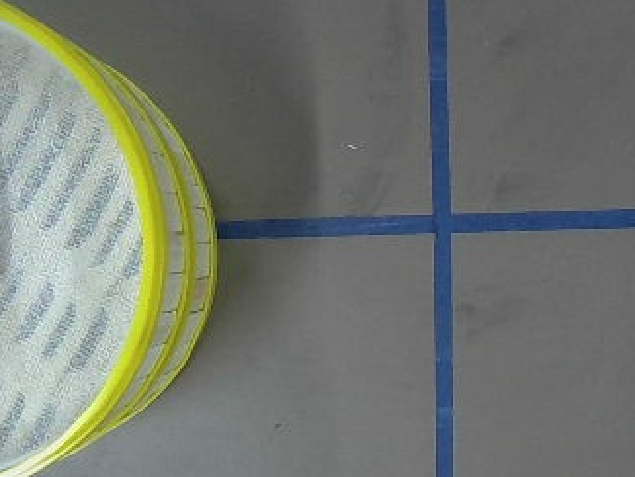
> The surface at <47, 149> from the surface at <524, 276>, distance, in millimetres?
~248 mm
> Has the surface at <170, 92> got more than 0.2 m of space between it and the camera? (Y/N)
Y
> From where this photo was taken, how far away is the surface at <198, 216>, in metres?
~0.458 m
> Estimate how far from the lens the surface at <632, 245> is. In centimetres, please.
~47.9 cm
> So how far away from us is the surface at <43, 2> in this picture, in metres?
~0.501 m
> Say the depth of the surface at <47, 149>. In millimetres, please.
~413 mm
